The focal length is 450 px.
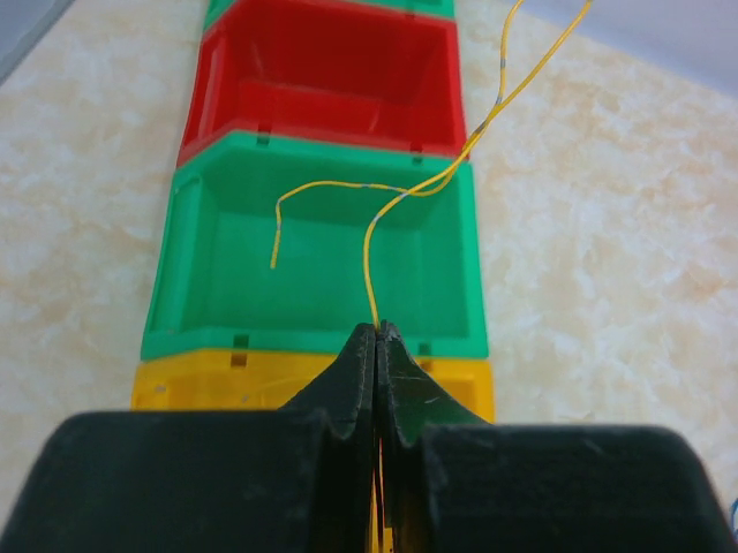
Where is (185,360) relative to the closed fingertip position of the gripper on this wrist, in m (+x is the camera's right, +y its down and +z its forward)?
(-0.089, 0.019, 0.059)

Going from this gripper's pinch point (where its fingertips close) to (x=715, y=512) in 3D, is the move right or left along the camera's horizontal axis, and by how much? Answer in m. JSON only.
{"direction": "right", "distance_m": 0.022}

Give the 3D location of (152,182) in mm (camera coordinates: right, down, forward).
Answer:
(-155, -66, 311)

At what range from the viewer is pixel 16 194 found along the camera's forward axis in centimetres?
29.0

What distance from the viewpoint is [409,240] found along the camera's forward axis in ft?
1.09

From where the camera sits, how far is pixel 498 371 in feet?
1.03

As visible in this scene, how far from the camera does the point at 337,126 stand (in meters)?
0.36

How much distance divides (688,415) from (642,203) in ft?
0.60

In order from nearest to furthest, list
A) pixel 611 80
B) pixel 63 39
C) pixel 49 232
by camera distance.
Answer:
1. pixel 49 232
2. pixel 63 39
3. pixel 611 80

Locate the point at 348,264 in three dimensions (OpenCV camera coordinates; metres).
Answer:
(-0.018, -0.009, 0.316)

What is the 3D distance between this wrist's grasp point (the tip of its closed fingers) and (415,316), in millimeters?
165

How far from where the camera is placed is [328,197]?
29.1cm

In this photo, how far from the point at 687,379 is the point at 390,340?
0.33 meters

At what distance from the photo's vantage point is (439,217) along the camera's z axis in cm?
29.1

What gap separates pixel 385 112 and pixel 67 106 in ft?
0.78

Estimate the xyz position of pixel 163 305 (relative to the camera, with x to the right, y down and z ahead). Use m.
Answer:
(-0.115, 0.016, 0.244)

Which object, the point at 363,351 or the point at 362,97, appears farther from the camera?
the point at 362,97

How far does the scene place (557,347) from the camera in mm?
329

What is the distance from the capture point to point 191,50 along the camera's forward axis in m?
0.36

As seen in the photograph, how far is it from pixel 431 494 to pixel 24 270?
327 millimetres

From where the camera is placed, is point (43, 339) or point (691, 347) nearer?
point (43, 339)

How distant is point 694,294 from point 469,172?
248 mm

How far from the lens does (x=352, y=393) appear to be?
8.8cm

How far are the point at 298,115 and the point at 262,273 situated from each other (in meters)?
0.14

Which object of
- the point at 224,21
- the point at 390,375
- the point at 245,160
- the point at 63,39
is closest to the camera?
the point at 390,375

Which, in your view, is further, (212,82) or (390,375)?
(212,82)

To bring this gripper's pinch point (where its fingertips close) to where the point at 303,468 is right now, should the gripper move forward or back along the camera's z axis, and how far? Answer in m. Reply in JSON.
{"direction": "back", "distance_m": 0.116}
